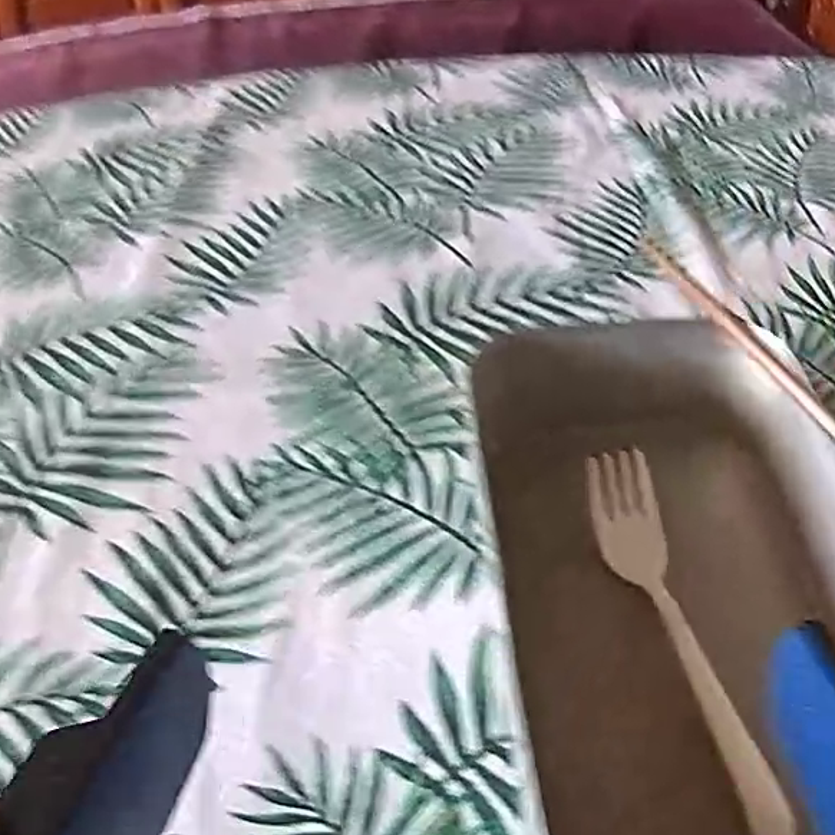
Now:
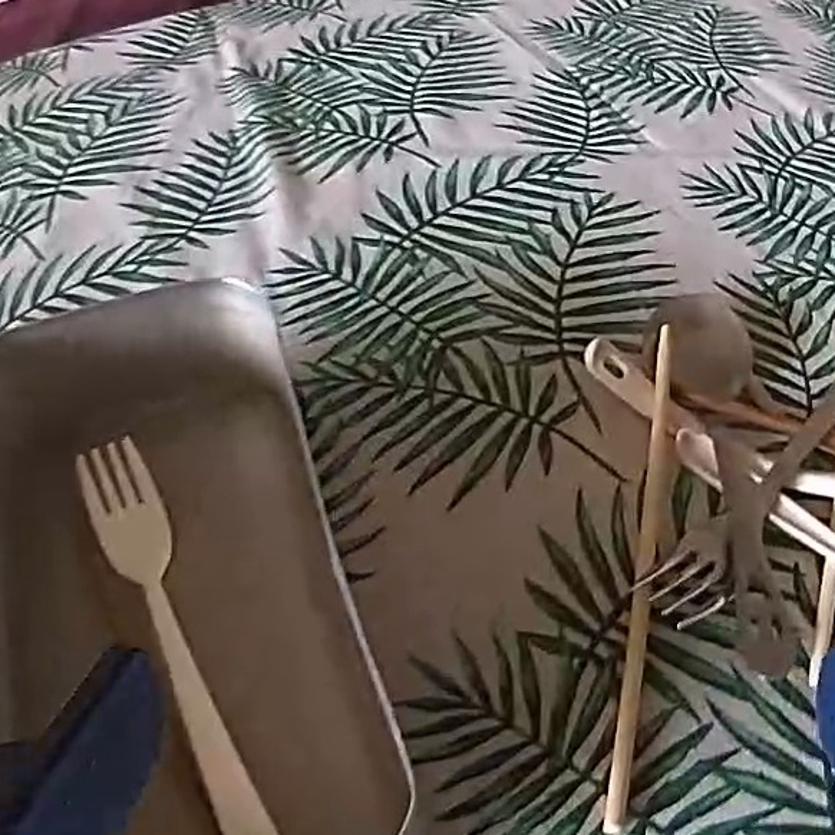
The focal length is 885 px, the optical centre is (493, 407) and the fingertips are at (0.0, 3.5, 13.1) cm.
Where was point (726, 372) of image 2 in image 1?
out of view
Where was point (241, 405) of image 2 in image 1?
[710, 438]
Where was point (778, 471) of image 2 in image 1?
out of view
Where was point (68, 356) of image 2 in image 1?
[571, 364]
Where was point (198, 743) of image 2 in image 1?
[718, 733]
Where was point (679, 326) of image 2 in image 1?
out of view
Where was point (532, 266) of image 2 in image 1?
out of view
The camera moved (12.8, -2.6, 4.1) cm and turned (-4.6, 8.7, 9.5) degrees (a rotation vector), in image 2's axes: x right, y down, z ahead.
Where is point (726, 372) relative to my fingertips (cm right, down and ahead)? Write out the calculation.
Match in image 1: out of view, so can't triangulate
Estimated depth ~ 32.7 cm
Right of the camera ~ 8.8 cm
Down from the camera ~ -1.3 cm
From the fingertips = (right, down, depth) - fingertips = (8.8, -1.3, 32.7) - (0.0, 3.5, 13.1) = (8.8, -4.8, 19.6) cm
Between the fingers? no
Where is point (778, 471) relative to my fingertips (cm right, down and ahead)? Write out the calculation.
Match in image 1: out of view, so can't triangulate
Estimated depth ~ 29.3 cm
Right of the camera ~ 9.8 cm
Down from the camera ~ 2.2 cm
From the fingertips = (right, down, depth) - fingertips = (9.8, 2.2, 29.3) - (0.0, 3.5, 13.1) = (9.8, -1.3, 16.2) cm
Between the fingers? no
